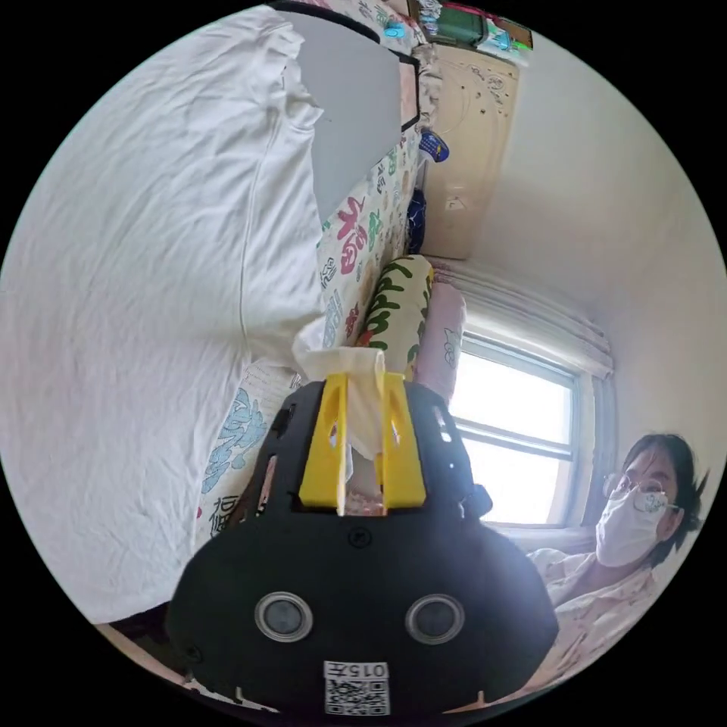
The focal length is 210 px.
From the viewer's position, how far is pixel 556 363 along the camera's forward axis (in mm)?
1902

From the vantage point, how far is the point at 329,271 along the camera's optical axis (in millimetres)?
562

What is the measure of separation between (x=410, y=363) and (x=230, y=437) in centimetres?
90.3

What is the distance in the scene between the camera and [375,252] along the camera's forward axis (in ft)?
3.244

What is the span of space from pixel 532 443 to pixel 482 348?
1.175 meters

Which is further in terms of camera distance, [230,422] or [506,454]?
[506,454]

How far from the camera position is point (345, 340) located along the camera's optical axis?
0.910 metres

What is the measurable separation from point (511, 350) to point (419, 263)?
1.591 meters

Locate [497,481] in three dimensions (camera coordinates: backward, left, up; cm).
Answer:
(-167.2, -124.1, -106.4)

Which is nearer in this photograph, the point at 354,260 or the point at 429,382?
the point at 354,260

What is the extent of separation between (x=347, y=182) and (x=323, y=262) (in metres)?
0.249

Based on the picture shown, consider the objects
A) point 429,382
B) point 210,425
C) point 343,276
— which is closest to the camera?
point 210,425

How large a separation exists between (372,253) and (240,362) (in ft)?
2.852

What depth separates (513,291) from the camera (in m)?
1.956

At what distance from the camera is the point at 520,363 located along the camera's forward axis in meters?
2.057

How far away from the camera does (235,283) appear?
238mm

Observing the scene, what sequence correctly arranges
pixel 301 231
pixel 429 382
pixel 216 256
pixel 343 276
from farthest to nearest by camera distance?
1. pixel 429 382
2. pixel 343 276
3. pixel 301 231
4. pixel 216 256

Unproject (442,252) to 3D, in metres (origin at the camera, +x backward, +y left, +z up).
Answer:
(-2.315, -0.919, 1.476)

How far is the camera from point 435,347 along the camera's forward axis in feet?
3.970

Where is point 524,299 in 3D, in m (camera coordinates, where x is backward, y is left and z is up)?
(-1.905, -1.727, 0.795)

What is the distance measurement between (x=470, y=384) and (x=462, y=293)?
956 mm

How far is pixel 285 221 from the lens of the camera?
0.280m

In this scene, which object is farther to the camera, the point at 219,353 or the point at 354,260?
the point at 354,260
